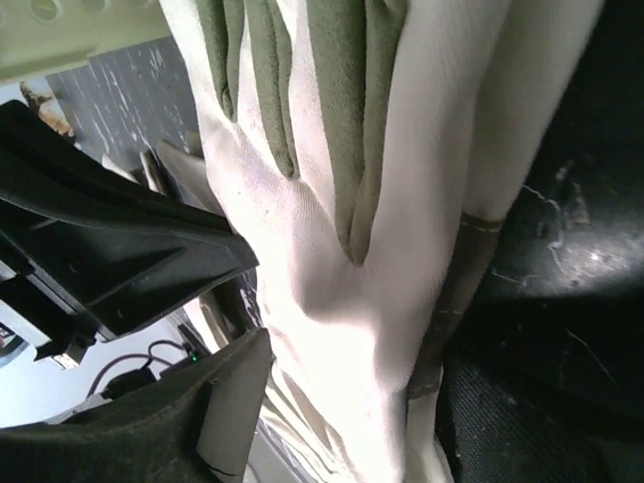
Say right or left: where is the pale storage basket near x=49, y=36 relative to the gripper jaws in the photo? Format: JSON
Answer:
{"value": "left"}
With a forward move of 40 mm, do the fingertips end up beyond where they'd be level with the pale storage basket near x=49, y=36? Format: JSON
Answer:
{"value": false}
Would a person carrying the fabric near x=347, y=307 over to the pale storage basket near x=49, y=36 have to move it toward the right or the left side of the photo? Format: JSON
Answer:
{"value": "left"}
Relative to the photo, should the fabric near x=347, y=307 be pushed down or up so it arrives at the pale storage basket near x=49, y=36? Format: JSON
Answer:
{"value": "up"}
